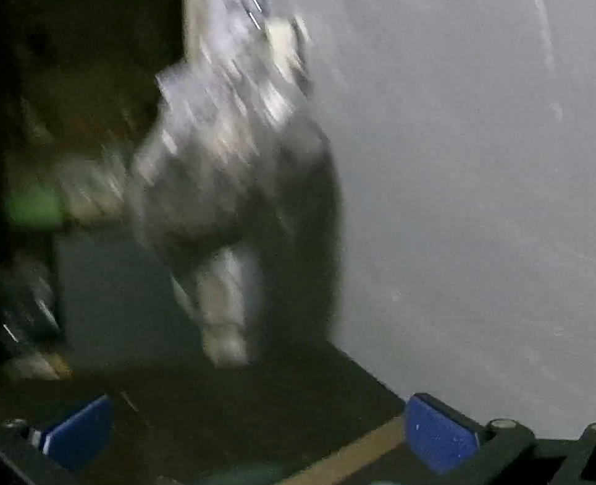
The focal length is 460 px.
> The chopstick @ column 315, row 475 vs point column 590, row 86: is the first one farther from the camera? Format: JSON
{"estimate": true}
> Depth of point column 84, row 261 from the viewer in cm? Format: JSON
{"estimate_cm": 108.9}
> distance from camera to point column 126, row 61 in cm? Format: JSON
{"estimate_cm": 188.9}
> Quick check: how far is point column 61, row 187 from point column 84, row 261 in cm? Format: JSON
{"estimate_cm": 96.4}
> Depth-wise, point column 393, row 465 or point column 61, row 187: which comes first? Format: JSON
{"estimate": "point column 393, row 465"}
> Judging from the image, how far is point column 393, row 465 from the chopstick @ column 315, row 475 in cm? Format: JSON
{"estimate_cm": 6.5}
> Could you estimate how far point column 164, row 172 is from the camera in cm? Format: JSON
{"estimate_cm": 50.5}
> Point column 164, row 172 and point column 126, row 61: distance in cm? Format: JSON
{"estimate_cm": 169.6}
